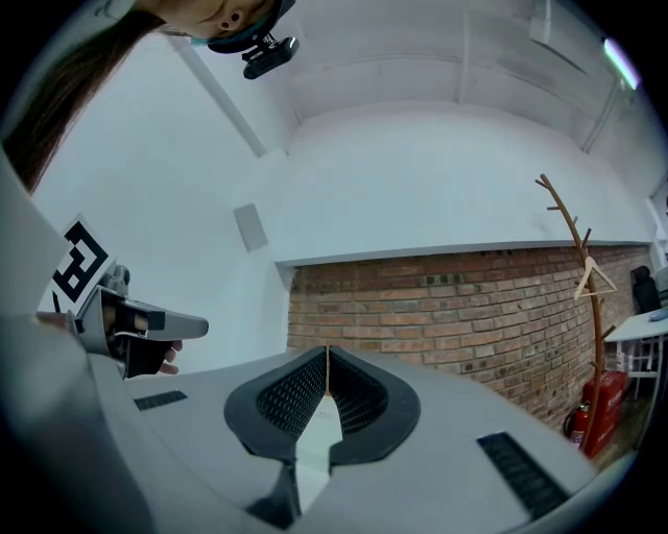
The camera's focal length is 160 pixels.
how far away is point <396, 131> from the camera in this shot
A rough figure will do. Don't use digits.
Eighty-nine centimetres.
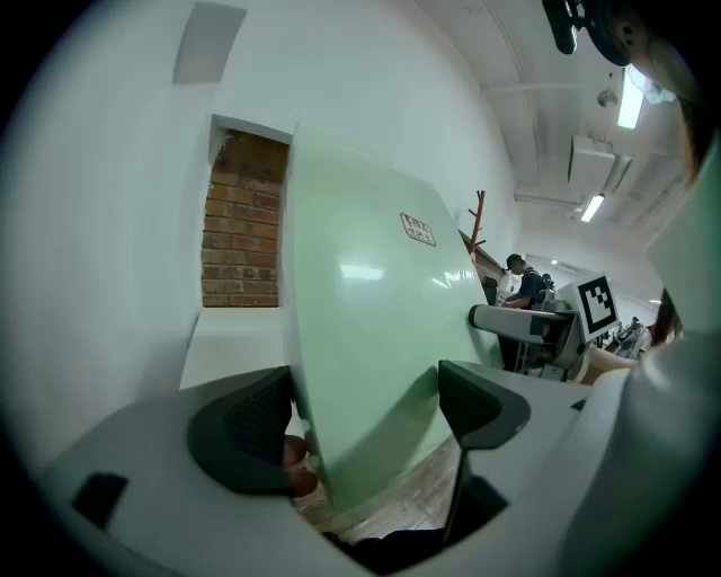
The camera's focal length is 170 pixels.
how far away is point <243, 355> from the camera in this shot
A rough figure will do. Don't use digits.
Forty centimetres.
